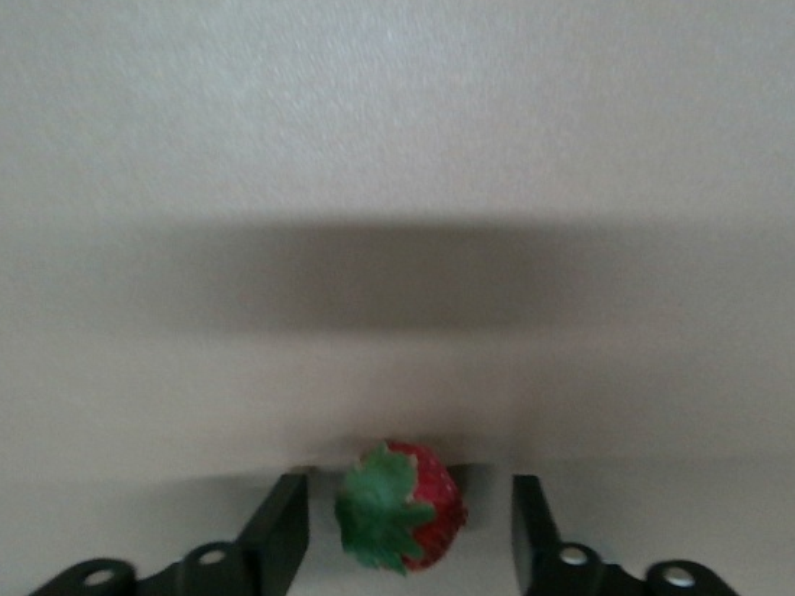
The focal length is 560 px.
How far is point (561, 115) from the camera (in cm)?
13.9
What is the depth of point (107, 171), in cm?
13.2
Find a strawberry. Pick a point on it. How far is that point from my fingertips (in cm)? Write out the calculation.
Where the fingertips would meet: pixel (408, 503), depth ≈ 16.4 cm
Strawberry: pixel (402, 512), depth ≈ 13.4 cm
Ahead = object depth - fingertip depth = 13.4 - 16.4 = -3.0 cm
Right of the fingertips ≈ 0.0 cm
Down from the fingertips ≈ -0.9 cm
Straight-line distance = √(ahead² + right² + down²) = √((-3.0)² + 0.0² + (-0.9)²) = 3.1 cm
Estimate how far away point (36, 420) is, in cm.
14.3
